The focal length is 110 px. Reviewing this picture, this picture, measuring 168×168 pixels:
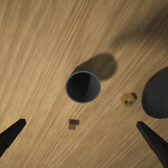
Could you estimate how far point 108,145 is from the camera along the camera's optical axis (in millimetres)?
426

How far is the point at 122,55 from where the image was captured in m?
0.295

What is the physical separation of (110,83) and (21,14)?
0.952 ft

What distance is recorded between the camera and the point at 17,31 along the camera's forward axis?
10.42 inches

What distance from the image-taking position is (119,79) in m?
0.322

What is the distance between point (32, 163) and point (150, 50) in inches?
23.91

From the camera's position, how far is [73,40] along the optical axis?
0.909 feet

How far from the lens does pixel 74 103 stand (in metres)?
0.348

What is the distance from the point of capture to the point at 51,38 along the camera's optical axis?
0.897ft

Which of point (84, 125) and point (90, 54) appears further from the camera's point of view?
point (84, 125)

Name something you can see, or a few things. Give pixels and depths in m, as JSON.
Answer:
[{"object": "nut", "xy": [130, 102], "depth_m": 0.343}, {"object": "cup", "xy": [83, 85], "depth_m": 0.293}, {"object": "bowl", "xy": [156, 97], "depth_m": 0.345}, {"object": "block", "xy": [72, 124], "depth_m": 0.351}]

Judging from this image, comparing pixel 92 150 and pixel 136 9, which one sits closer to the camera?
pixel 136 9

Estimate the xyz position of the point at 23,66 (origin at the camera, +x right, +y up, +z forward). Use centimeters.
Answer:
(-16.8, 4.8, 29.8)

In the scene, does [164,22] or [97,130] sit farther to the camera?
[97,130]

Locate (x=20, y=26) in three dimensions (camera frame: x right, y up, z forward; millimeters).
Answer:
(-155, 140, 261)

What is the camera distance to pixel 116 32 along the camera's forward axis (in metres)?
0.273

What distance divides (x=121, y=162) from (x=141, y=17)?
545 mm

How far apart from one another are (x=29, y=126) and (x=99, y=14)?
40.7 cm
